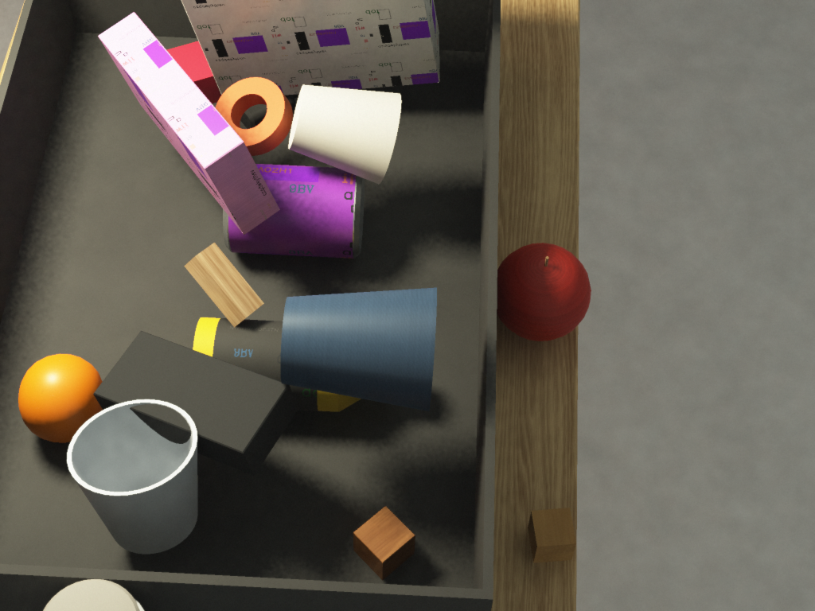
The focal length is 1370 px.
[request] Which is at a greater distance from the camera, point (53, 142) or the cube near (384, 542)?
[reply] point (53, 142)
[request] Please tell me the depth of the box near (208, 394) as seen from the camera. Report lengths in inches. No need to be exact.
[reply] around 38in
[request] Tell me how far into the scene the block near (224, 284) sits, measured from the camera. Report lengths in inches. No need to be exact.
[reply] around 40in
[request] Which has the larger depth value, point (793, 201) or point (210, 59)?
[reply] point (793, 201)
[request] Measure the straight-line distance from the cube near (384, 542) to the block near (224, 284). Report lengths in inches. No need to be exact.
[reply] around 9in
